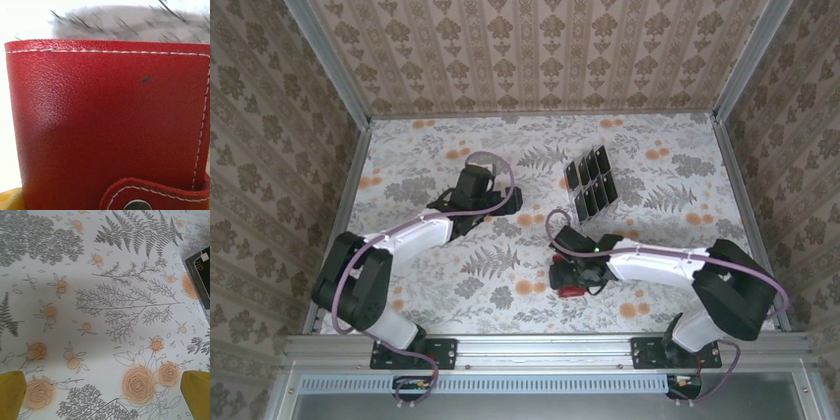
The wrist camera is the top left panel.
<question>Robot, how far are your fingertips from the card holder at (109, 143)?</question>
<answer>0.039 meters</answer>
